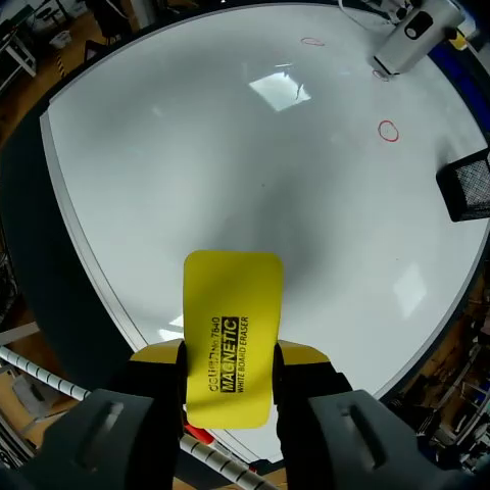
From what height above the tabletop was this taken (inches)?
6.8 inches
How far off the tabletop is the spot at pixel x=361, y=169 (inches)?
0.0 inches
